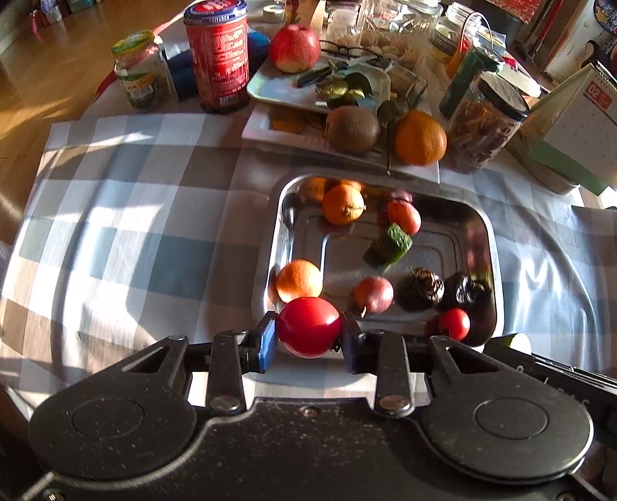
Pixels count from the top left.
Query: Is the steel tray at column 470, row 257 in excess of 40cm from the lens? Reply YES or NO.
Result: NO
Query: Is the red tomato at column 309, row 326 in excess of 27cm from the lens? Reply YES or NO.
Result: NO
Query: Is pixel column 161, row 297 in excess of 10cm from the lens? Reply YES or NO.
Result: YES
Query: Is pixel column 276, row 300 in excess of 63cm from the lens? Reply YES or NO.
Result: NO
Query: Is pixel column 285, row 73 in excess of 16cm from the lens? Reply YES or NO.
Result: YES
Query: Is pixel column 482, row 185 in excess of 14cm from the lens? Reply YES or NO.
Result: YES
